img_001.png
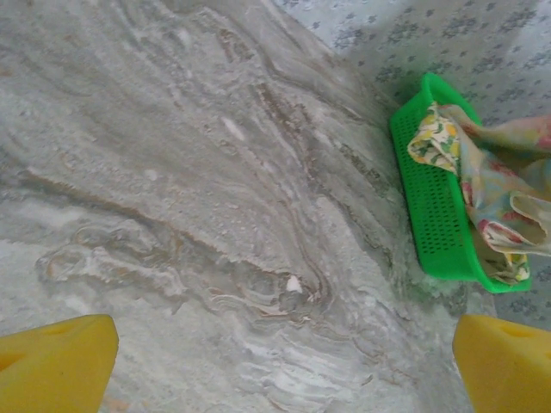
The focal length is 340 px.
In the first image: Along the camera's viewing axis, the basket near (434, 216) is 52 cm out.
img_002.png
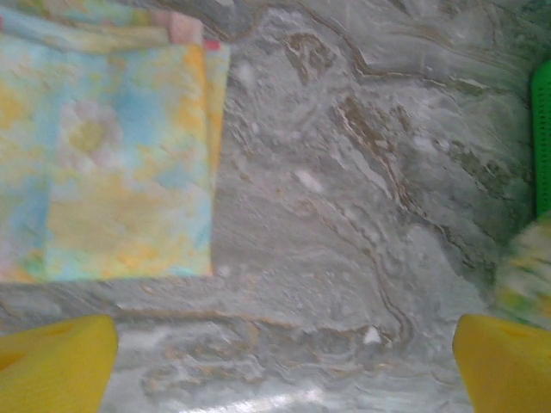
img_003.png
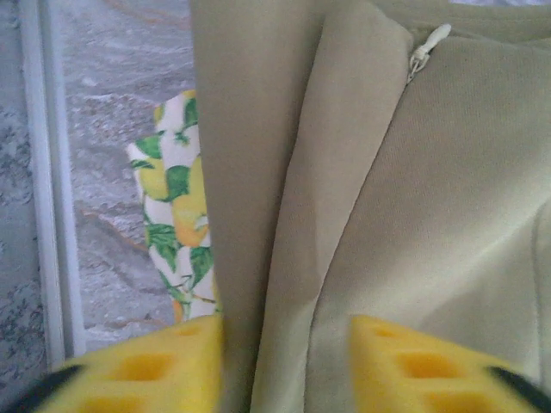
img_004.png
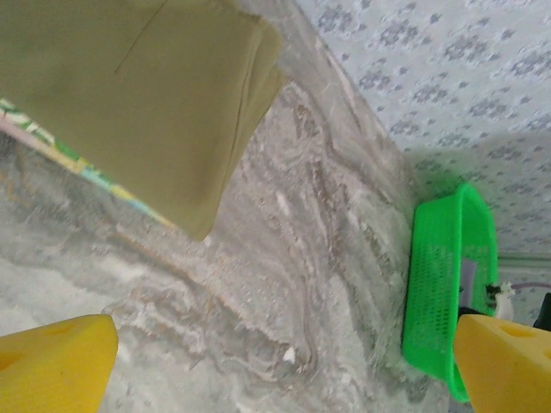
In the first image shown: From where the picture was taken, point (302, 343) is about 34 cm away.
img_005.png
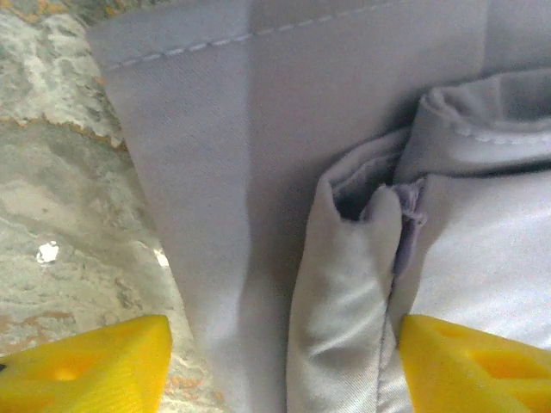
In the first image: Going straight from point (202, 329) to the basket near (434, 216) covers 40 cm.
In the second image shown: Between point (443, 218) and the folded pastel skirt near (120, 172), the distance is 35 cm.
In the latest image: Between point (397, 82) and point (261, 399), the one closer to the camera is point (397, 82).
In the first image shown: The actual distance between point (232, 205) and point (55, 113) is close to 16 cm.
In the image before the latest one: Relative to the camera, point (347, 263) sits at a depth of 49 cm.
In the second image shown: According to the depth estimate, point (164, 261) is 24 cm from the camera.
